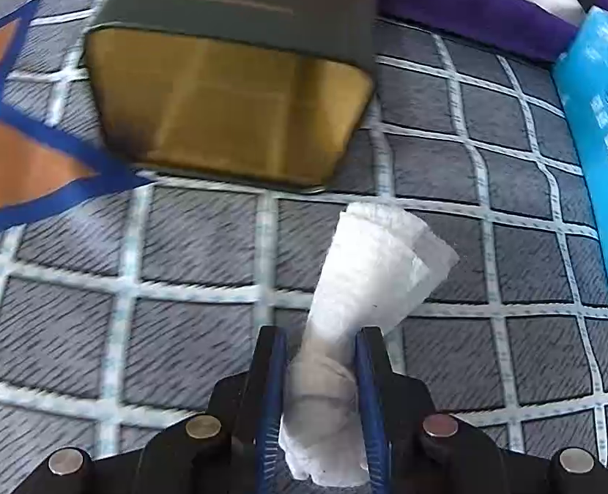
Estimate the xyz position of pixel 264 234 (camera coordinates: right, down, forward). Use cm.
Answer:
(-1.3, -0.4, 14.4)

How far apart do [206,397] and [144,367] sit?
0.063 ft

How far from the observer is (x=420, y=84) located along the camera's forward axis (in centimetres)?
19.3

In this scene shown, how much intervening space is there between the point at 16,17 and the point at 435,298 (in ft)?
0.723

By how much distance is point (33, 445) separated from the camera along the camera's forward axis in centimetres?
10.0

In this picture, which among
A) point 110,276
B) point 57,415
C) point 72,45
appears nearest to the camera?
point 57,415

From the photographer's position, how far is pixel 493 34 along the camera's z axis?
0.683 feet

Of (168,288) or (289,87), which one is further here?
(168,288)

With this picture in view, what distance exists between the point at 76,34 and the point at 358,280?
0.510ft

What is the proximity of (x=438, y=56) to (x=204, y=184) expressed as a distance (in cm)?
13.7

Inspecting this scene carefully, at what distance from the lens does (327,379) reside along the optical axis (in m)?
0.117

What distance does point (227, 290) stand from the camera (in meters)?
0.134

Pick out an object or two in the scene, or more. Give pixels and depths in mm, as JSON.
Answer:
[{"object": "crumpled white paper tissue", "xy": [354, 296], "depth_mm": 125}]

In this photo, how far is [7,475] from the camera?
0.095 metres

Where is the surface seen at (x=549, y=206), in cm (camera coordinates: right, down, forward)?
(10.9, -1.7, 18.0)

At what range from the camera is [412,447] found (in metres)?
0.077

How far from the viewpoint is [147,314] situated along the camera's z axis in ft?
0.413
